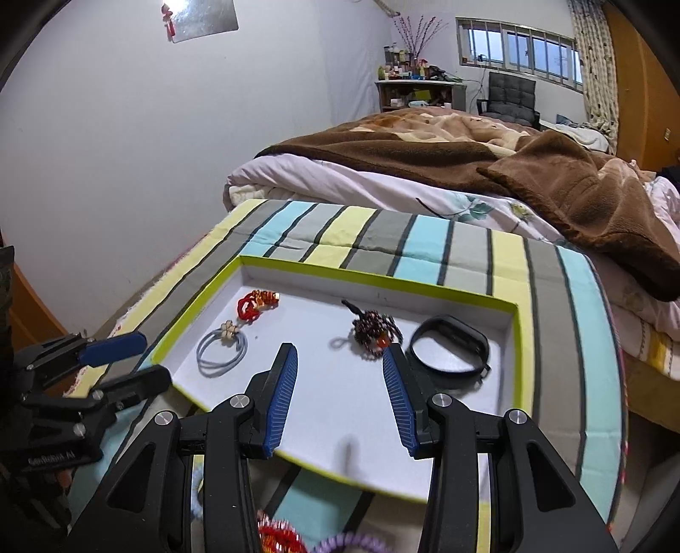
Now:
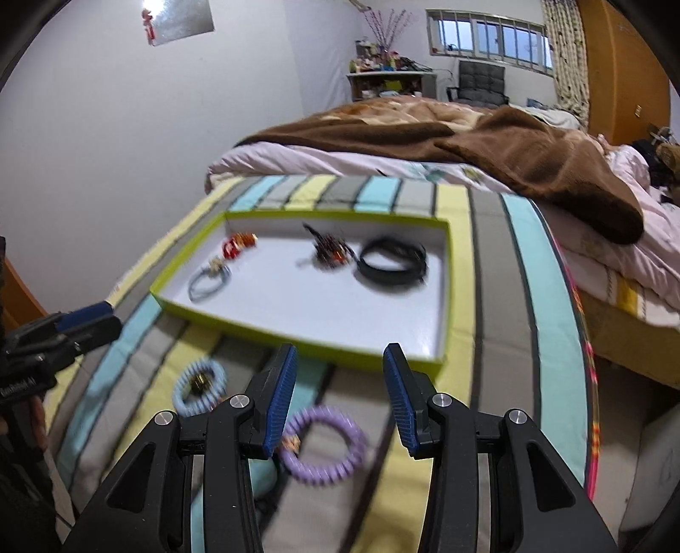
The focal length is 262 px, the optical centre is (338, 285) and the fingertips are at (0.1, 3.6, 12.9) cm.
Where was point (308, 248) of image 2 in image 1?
[343, 319]
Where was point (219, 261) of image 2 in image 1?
[233, 327]
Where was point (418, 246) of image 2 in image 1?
[481, 338]
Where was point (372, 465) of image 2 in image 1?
out of view
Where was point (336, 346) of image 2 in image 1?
[375, 486]
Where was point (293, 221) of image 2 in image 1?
[326, 281]
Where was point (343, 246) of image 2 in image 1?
[389, 327]
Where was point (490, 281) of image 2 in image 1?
[549, 378]
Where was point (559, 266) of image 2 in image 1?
[616, 354]
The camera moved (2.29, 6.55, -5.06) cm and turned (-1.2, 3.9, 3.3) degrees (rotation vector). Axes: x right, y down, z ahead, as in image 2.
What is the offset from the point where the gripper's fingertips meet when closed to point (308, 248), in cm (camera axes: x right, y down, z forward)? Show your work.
In image 1: (343, 319)
Lens distortion: small
With the camera's turn undone = (343, 319) rotated by (1.2, -3.9, -3.3) degrees = (327, 314)
Parallax in y = 314 - 248 = 66 px
Pixels from centre = 314 - 285 = 29 px
Depth = (focal length * move down - pixels from centre * move ahead) / parallax = (262 * 6.55 - 29 * (-5.06)) / 66 = (1716.1 - (-146.74)) / 66 = 1862.84 / 66 = 28.2 cm
Right of the camera = (x - centre x) * depth / focal length = (308 - 338) * 28.2 / 262 = -3.2 cm
Down from the camera = (y - centre y) * depth / focal length = (248 - 285) * 28.2 / 262 = -4.0 cm
From the fingertips = (right, down, depth) - fingertips = (-3.2, -4.0, 28.2) - (0.1, 3.6, 12.9) = (-3.3, -7.6, 15.3) cm
Would closing now pinch that exact spot? no
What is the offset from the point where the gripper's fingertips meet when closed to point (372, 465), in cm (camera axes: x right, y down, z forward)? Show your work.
In image 1: out of view, so can't triangulate
Depth ~ 13.0 cm
Right of the camera ~ 2.1 cm
Down from the camera ~ 10.8 cm
From the fingertips = (right, down, depth) - fingertips = (2.1, 10.8, 13.0) - (0.1, 3.6, 12.9) = (2.0, 7.2, 0.1) cm
Would closing now pinch that exact spot? no
